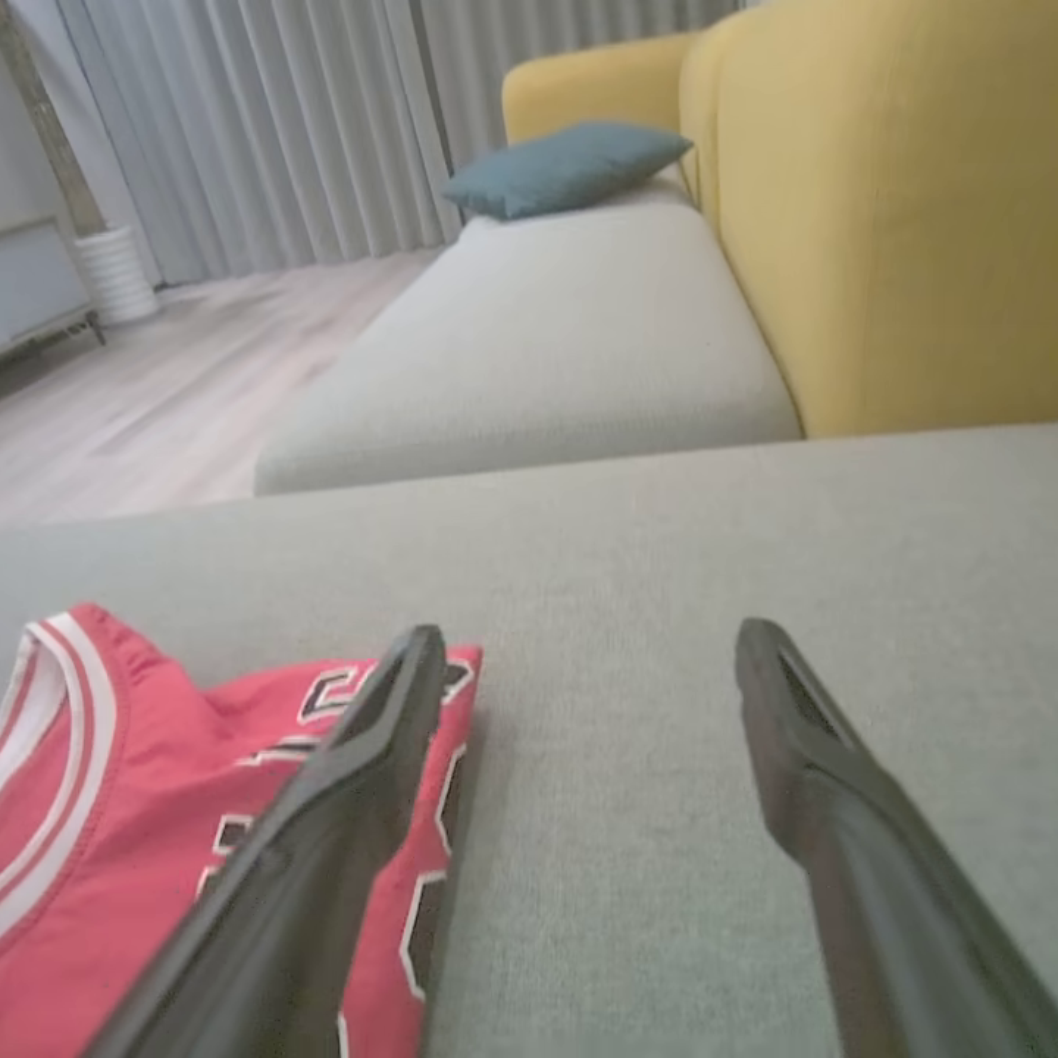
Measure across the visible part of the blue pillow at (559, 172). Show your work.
Actual span: about 52.3 cm
Opposite edges: (461, 205), (675, 134)
Span in pixels = sqrt((675 - 461)^2 + (205 - 134)^2) = 225 px
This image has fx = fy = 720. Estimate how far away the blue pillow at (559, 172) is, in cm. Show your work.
Depth = focal length * actual span / span in pixels = 720 * 52.3 / 225 = 167.4 cm
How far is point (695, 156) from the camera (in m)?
1.692
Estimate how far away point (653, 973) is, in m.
0.221
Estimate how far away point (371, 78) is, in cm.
319.9
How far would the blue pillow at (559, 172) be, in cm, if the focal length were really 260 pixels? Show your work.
Depth = focal length * actual span / span in pixels = 260 * 52.3 / 225 = 60.4 cm
